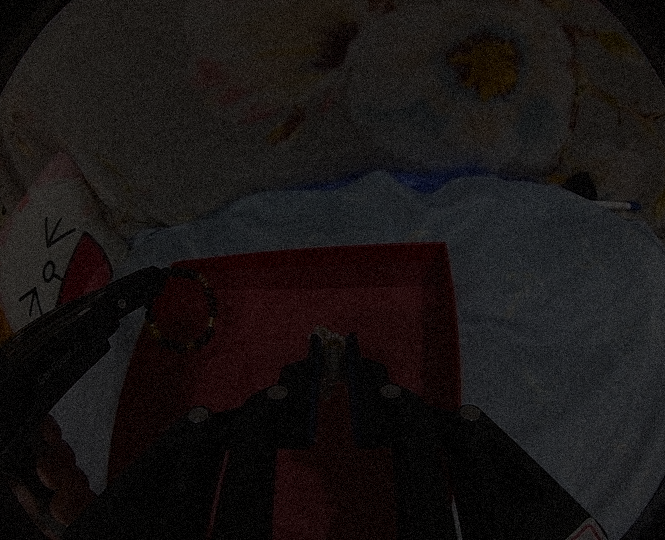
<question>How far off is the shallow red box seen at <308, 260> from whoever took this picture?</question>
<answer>186 mm</answer>
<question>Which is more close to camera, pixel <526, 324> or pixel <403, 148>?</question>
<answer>Pixel <526, 324></answer>
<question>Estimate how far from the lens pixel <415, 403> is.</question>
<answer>67 mm</answer>
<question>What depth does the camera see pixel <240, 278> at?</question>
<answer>220 mm</answer>
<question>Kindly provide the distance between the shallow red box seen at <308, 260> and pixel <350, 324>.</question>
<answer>57 mm</answer>
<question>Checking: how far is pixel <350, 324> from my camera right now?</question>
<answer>190 mm</answer>
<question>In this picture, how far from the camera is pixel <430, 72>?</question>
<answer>146 mm</answer>
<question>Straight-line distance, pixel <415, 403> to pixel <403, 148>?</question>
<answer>238 mm</answer>
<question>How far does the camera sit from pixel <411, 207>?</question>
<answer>204 mm</answer>
